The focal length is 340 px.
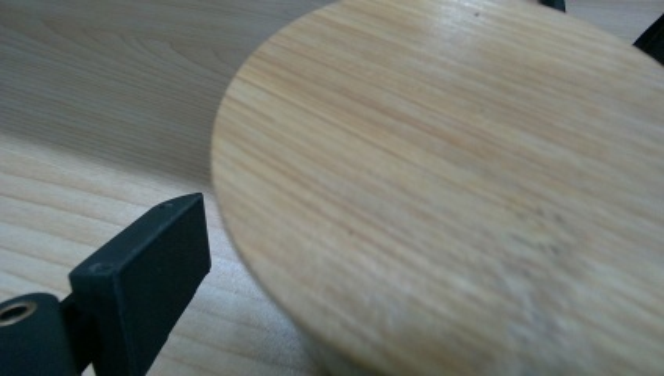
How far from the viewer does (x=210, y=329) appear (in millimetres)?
134

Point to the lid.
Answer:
(437, 195)

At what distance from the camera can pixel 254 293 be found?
14.2cm

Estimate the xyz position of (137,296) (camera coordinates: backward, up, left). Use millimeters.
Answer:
(-68, -22, 39)

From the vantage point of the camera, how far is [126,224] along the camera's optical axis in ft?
0.532

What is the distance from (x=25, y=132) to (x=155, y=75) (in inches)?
3.16

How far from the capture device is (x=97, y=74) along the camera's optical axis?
229 mm

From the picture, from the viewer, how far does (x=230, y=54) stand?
9.30 inches

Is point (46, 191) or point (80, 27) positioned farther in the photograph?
point (80, 27)

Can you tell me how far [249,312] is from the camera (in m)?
0.138

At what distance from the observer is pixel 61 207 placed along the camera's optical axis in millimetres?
169

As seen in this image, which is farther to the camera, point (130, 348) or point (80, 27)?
point (80, 27)

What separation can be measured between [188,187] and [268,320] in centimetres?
8.1

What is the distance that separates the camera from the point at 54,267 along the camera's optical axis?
0.151 metres

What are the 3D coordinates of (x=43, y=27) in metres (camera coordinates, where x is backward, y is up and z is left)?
(-0.264, 0.125, 0.225)

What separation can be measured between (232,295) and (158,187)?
73 millimetres

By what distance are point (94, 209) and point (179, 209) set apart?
11.5 cm

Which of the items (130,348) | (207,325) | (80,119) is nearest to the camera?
(130,348)
